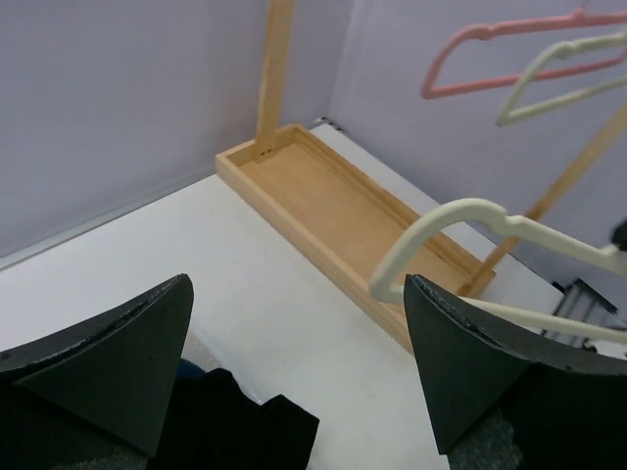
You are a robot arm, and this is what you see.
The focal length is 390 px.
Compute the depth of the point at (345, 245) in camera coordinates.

77.5 centimetres

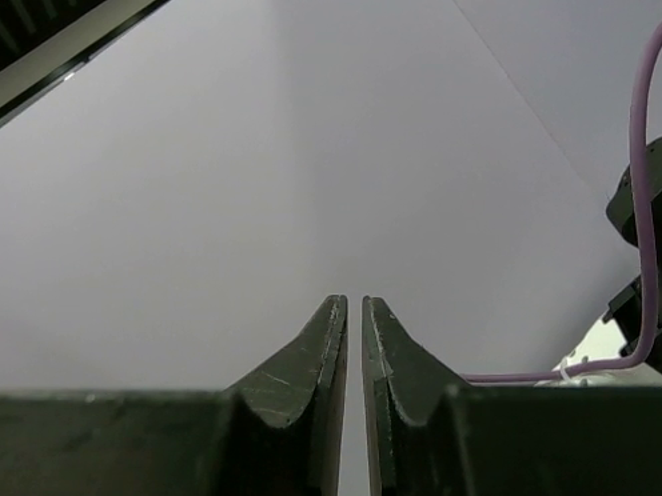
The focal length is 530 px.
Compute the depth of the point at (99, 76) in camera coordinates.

72.2 centimetres

